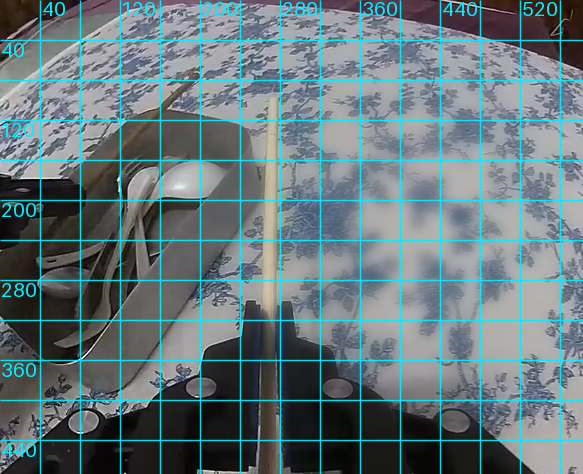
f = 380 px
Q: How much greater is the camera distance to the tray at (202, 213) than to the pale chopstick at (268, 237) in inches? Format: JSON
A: {"answer_in": 3.3}
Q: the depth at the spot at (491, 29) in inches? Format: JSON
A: {"answer_in": 30.6}
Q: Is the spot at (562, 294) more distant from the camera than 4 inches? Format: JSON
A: {"answer": true}
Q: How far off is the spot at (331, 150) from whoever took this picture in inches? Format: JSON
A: {"answer_in": 12.9}
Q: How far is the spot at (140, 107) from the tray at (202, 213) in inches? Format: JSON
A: {"answer_in": 10.0}
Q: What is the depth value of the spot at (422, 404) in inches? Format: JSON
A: {"answer_in": 7.6}
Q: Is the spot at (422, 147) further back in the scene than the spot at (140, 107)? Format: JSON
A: {"answer": false}
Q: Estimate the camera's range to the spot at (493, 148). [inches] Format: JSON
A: {"answer_in": 12.7}
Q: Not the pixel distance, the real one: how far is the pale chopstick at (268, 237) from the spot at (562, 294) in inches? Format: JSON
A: {"answer_in": 9.1}
